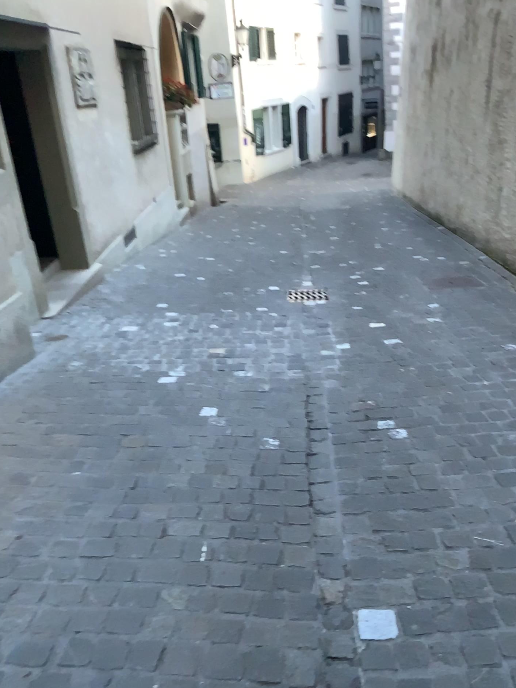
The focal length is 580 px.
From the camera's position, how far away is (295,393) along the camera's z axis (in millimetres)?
3155

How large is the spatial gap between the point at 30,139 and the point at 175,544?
4050 mm

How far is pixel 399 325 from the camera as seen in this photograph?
418cm

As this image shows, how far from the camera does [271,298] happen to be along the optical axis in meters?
4.81

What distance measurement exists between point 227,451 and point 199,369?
3.38ft

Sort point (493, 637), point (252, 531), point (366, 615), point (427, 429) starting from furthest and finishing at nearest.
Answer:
point (427, 429), point (252, 531), point (366, 615), point (493, 637)

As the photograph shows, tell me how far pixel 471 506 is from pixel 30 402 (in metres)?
2.26

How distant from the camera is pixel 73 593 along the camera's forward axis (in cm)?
175

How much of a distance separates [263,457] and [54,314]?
2.72 metres

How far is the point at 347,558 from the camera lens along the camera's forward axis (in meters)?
1.87

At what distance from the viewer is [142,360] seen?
3711 mm

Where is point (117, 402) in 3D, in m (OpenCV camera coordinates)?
(-0.74, 0.31, 3.09)

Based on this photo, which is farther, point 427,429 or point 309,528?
point 427,429

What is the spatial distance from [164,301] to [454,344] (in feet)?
7.65

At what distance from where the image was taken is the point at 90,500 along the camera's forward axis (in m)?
2.22

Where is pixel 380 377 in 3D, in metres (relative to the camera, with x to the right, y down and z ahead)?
(0.69, 0.19, 3.28)

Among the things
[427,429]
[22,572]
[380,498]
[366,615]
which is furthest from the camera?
[427,429]

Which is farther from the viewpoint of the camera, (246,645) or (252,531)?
(252,531)

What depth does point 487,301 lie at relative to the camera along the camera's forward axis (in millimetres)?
4850

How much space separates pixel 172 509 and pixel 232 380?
127 cm

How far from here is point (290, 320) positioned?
170 inches

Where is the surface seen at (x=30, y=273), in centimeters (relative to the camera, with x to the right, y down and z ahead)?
(-144, -45, 368)
